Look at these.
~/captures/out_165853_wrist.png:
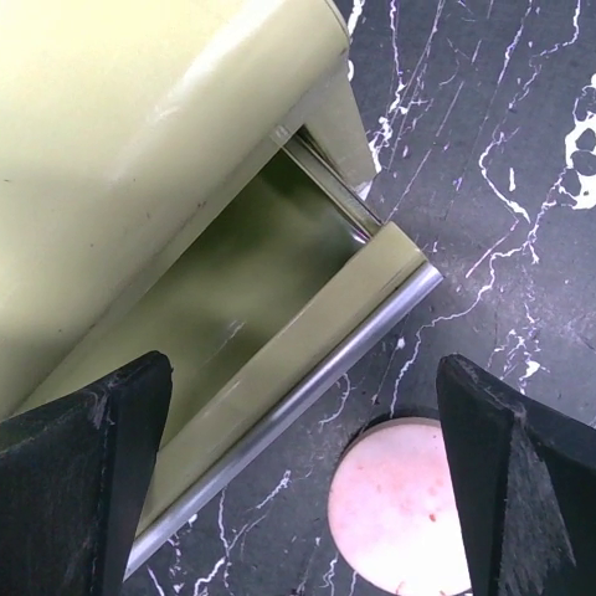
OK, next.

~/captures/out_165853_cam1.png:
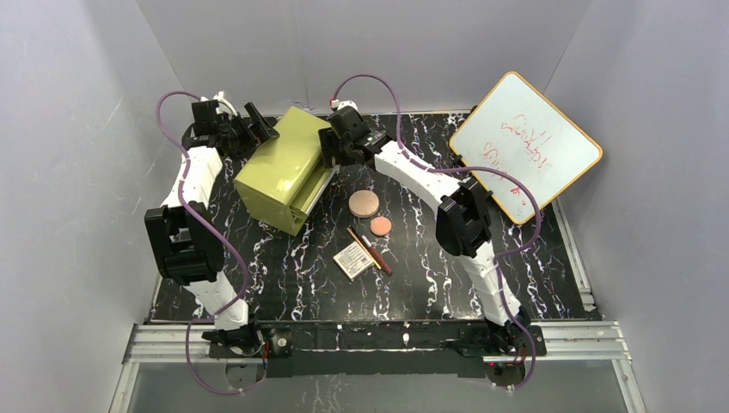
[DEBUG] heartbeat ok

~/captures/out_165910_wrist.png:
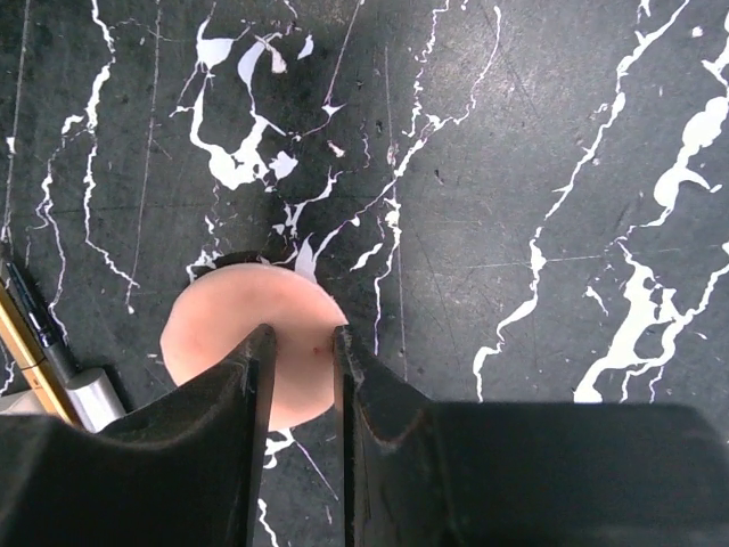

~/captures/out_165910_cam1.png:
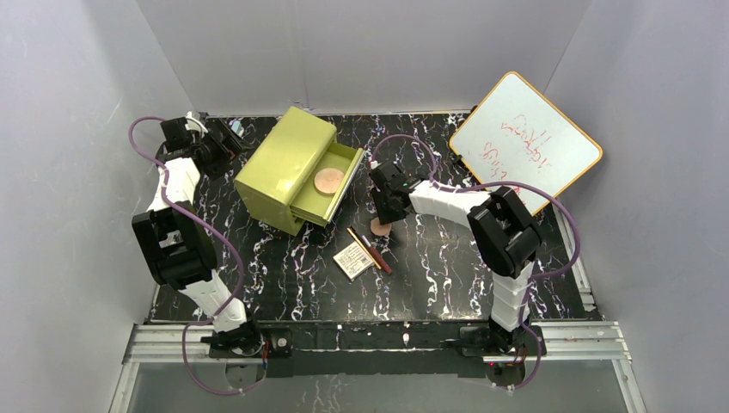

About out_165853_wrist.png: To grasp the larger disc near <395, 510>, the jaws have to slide right.
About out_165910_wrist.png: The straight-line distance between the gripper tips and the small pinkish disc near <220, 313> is 25 mm.
